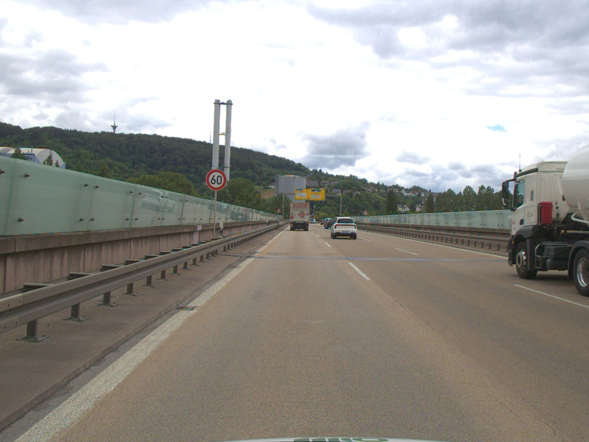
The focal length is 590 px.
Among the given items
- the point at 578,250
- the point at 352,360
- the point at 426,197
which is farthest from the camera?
the point at 426,197

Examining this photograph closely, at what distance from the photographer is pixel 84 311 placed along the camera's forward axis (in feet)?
28.9

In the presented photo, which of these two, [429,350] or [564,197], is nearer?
[429,350]

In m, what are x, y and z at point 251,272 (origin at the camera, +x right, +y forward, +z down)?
(-1.21, 17.05, 1.39)

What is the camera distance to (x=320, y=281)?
1467 centimetres

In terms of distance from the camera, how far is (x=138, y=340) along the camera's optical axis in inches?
297

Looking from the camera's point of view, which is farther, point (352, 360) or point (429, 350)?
point (429, 350)

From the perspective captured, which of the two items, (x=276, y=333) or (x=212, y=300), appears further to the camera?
(x=212, y=300)

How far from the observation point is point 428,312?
1013 centimetres

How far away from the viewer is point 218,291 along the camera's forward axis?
12549 mm

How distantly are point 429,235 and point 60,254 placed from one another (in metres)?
38.8

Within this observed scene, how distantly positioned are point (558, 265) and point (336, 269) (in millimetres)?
6524

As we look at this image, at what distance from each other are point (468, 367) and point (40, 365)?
4339 mm

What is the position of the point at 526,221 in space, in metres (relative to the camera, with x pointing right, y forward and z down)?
(6.40, 16.26, 0.01)

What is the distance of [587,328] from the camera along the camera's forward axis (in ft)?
28.3

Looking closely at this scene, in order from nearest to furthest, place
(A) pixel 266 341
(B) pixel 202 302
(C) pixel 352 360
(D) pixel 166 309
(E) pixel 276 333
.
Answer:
(C) pixel 352 360 < (A) pixel 266 341 < (E) pixel 276 333 < (D) pixel 166 309 < (B) pixel 202 302

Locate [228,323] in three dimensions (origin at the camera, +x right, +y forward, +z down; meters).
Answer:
(-0.97, 8.84, 1.45)

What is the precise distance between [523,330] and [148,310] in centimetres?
568

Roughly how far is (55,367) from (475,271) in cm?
1463

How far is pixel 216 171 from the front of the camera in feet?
70.6

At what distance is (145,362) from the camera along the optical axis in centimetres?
646

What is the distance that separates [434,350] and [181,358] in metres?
2.94

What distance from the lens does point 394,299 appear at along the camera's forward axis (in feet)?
38.0
